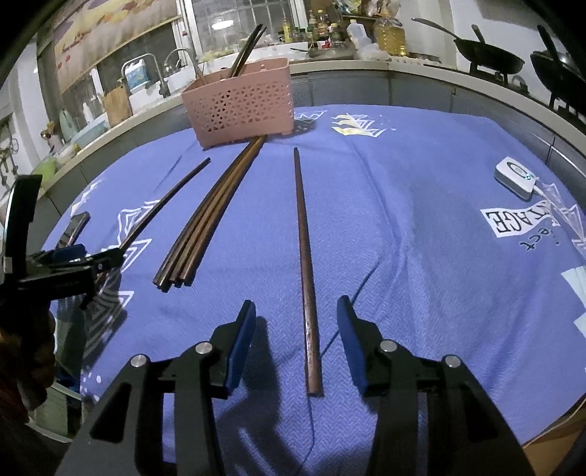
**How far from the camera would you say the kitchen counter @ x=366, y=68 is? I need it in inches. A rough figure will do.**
26 in

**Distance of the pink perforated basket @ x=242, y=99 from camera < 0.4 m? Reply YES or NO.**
YES

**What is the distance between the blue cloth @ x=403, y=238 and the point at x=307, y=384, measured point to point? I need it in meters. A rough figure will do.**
0.11 m

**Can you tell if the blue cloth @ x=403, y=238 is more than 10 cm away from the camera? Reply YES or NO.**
YES

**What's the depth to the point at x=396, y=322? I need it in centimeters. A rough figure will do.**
11 cm

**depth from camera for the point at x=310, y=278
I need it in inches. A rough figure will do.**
5 in

